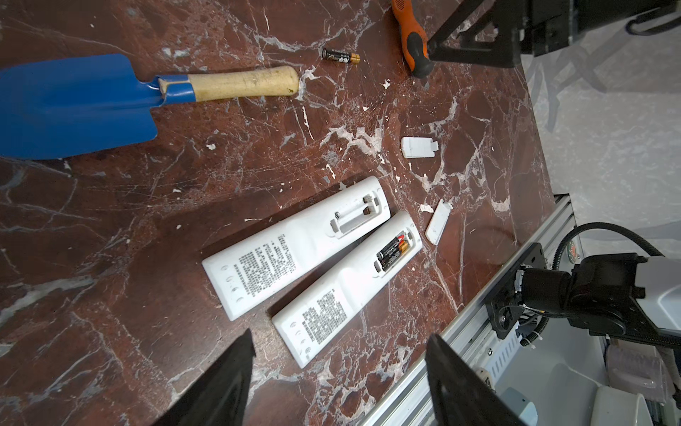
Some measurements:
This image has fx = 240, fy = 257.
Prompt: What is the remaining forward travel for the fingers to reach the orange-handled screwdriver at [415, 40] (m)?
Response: Close to 0.293 m.

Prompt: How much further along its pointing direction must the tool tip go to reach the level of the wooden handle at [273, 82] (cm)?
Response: Roughly 17.1 cm.

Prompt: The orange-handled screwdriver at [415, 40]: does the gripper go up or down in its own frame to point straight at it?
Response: You'd move up.

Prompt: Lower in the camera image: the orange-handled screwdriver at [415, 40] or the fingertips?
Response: In the camera image, the fingertips appear lower than the orange-handled screwdriver at [415, 40].

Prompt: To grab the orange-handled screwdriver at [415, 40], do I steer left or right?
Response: I'd say right.

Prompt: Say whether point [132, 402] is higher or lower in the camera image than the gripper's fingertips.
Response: Point [132, 402] is lower in the camera image.

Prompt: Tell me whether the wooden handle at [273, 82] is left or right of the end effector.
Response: The wooden handle at [273, 82]? left.

